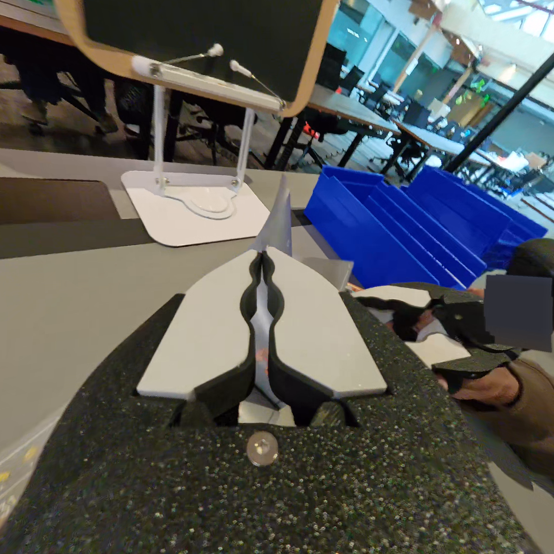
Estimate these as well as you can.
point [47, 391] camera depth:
18.9 cm.
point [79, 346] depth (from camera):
21.6 cm.
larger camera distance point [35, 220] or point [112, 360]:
Point [35, 220].
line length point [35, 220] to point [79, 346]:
16.2 cm.
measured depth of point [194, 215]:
38.4 cm.
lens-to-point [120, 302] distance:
25.5 cm.
